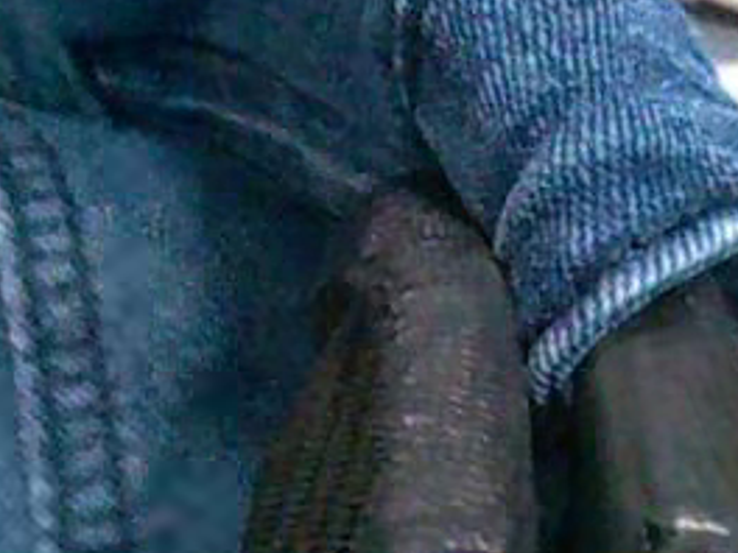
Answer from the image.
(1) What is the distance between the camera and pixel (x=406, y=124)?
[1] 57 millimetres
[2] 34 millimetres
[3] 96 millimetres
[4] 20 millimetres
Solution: 3
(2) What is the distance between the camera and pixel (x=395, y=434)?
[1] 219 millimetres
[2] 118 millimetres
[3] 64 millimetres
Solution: 3
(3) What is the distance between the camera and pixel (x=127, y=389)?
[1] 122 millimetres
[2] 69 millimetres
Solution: 1
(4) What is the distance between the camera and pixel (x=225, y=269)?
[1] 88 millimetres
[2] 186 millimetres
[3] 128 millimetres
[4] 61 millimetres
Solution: 3
